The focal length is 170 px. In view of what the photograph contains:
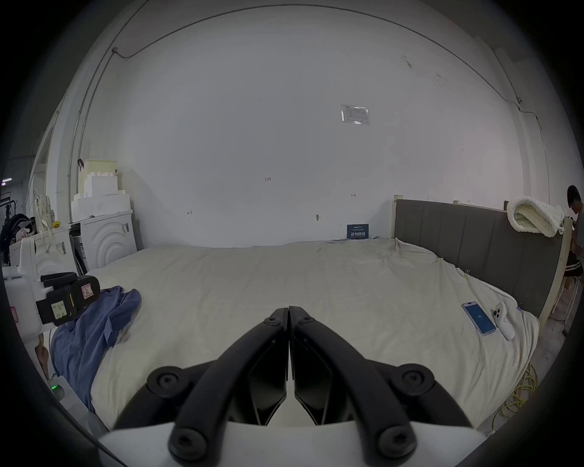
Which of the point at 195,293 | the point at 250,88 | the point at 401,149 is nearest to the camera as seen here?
the point at 195,293

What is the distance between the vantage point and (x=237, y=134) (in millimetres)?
1089

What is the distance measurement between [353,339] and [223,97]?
1.63m

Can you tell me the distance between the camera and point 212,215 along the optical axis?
3.970 feet

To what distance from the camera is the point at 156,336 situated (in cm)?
31.8

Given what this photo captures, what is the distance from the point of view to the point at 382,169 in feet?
3.75

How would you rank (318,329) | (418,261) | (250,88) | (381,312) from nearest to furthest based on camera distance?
(318,329)
(381,312)
(418,261)
(250,88)

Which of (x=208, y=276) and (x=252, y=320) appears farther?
(x=208, y=276)

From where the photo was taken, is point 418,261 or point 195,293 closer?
point 195,293

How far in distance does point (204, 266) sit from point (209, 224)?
505mm

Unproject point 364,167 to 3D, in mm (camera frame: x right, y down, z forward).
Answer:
(533, -489, 1144)

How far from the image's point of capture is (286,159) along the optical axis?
113.6 cm

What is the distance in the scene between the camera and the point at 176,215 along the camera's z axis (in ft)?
3.96

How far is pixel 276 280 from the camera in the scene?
2.203 ft

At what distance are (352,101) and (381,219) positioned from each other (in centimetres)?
96.5

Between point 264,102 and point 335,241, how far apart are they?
1.15m

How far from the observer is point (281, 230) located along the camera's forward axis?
1236 millimetres

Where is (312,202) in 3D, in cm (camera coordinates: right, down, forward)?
(14.6, -22.6, 120.0)

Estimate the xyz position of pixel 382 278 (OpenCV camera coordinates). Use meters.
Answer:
(0.357, 0.176, 0.608)

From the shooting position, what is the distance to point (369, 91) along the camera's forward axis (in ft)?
3.25

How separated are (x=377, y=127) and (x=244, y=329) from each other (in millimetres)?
1489

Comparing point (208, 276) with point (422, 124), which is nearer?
point (208, 276)

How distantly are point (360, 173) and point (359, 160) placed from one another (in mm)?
94
